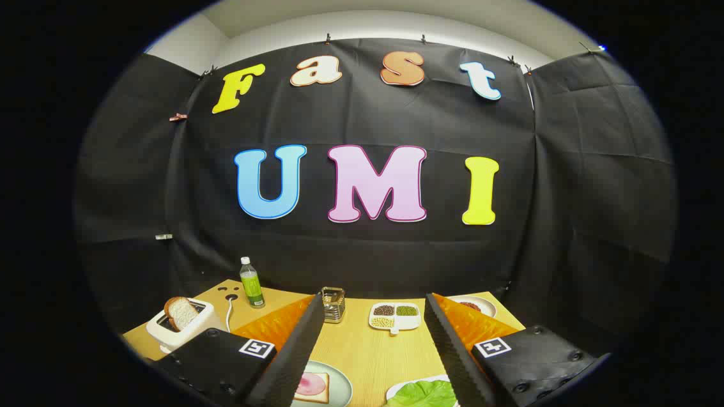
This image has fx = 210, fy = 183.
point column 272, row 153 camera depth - 78.1 cm
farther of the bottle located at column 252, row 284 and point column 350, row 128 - point column 350, row 128
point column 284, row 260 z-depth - 78.2 cm
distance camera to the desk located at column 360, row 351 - 39.8 cm
